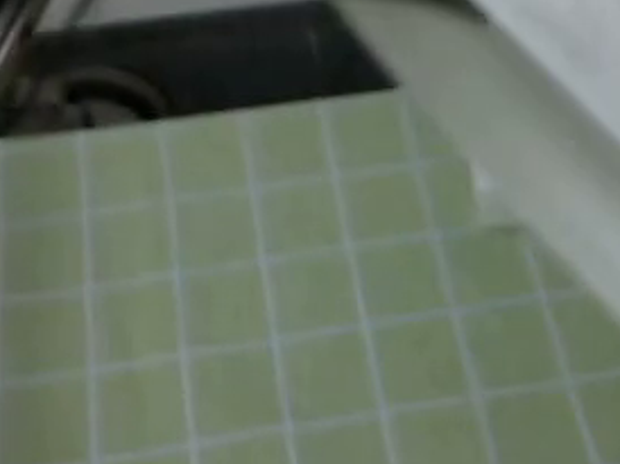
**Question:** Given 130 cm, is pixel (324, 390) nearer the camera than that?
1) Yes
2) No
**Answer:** 1

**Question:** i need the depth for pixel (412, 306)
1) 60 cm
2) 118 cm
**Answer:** 1

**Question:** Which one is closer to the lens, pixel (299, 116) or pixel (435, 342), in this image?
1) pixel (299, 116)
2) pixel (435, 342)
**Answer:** 2

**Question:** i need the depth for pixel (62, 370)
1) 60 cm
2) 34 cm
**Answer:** 1

